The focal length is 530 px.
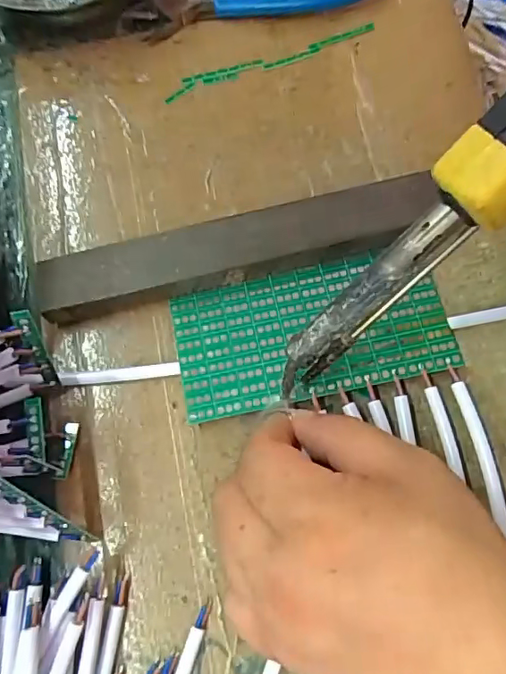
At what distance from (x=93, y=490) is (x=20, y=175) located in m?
0.177

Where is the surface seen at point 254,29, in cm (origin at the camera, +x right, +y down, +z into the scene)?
(0.1, -18.3, 31.8)

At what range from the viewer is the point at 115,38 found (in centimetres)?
32.0

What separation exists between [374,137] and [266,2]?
0.104 meters

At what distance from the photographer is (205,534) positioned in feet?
0.777

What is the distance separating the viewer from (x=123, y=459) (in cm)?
24.8

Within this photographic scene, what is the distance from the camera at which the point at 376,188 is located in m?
0.265

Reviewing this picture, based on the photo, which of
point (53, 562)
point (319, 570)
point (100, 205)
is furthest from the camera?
point (100, 205)

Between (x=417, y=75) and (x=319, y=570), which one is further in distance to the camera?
(x=417, y=75)

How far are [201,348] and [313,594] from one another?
0.128 meters

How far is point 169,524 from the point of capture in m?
0.239

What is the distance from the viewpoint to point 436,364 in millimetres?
245

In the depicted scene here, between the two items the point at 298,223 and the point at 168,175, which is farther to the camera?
the point at 168,175

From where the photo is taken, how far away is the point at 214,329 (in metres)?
0.258

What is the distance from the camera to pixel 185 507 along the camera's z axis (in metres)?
0.239

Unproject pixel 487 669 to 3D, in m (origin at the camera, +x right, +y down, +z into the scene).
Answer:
(0.069, 0.098, 0.152)

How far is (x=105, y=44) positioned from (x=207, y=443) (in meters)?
0.245

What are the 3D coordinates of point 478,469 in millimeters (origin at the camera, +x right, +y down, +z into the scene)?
(102, 60, 237)

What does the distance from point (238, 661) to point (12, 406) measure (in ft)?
0.499

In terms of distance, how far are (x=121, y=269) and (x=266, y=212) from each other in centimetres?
7.6

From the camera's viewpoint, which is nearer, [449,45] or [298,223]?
[298,223]

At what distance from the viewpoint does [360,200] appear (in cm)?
26.3

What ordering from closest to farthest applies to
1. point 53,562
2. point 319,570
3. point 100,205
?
point 319,570, point 53,562, point 100,205
